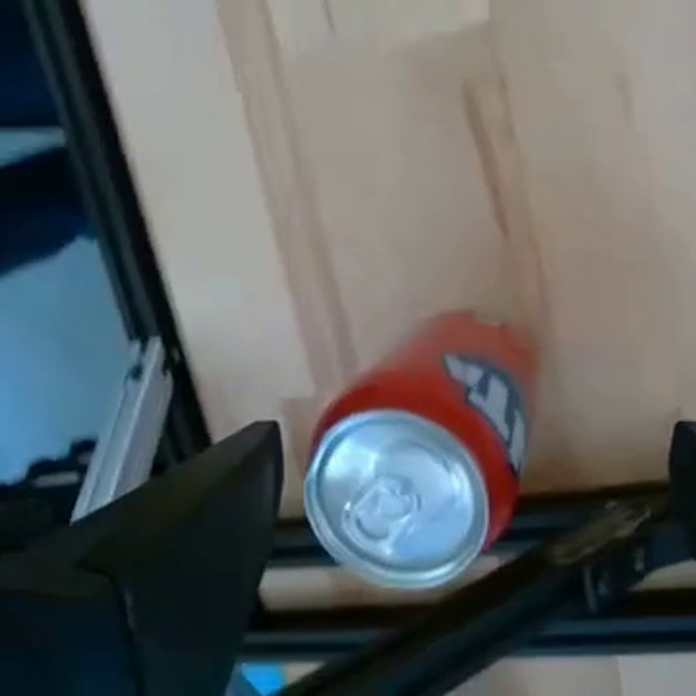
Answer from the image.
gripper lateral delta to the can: left by 1.1 centimetres
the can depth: 17.0 centimetres
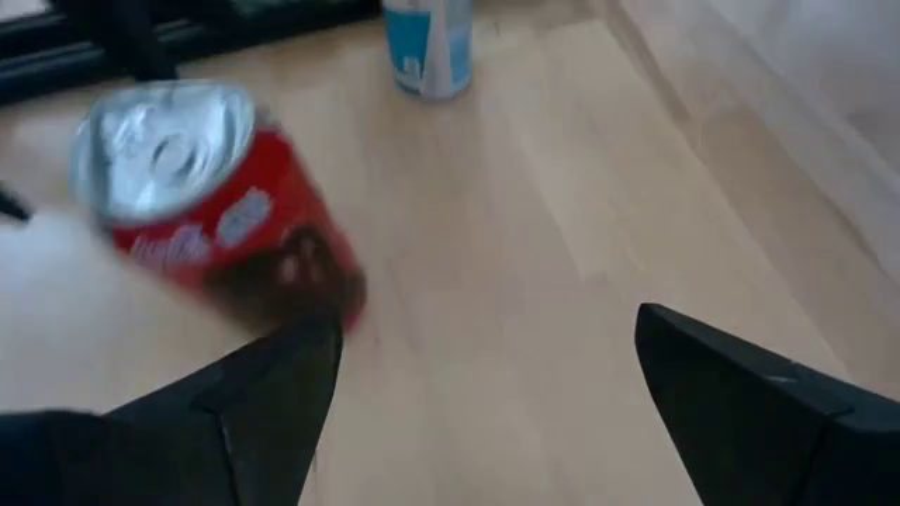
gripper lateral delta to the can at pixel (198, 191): left by 8.0 centimetres
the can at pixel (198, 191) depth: 12.7 centimetres
